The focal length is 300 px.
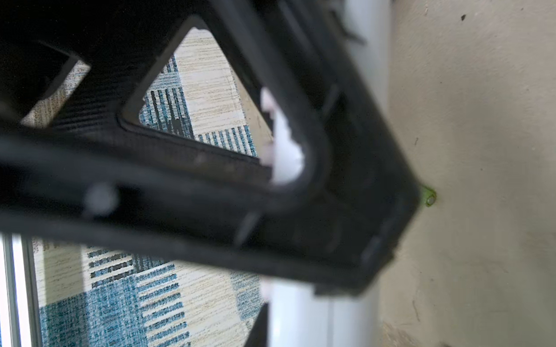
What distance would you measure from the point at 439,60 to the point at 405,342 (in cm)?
23.5

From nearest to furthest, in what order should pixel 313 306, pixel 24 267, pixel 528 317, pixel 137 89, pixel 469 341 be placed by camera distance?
1. pixel 313 306
2. pixel 137 89
3. pixel 528 317
4. pixel 469 341
5. pixel 24 267

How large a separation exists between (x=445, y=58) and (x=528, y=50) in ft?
0.148

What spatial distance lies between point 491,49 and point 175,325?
0.564 m

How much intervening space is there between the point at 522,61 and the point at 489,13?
29 millimetres

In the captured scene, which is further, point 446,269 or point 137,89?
point 446,269

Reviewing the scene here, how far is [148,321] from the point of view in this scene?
1.736ft

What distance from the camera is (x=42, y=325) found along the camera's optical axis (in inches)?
19.60

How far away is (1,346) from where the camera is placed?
1.576 ft

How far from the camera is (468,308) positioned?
0.198 m

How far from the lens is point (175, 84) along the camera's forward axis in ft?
2.135

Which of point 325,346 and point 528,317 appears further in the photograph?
point 528,317

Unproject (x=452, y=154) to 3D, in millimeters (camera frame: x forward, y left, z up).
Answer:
(180, -111, 11)

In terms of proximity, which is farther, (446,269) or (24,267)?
(24,267)

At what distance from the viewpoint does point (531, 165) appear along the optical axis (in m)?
0.138

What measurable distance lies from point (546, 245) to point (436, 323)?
0.118 metres

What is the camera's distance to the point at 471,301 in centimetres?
19.5

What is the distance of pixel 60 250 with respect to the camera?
20.83 inches

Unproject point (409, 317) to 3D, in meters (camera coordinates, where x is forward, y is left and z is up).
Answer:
(0.262, -0.116, -0.117)

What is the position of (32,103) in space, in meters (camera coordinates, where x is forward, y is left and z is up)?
(0.087, 0.066, 0.018)

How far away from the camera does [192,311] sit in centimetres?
54.6

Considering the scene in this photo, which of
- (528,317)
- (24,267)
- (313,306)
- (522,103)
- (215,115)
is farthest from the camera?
(215,115)

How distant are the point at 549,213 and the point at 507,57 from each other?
7.5 centimetres
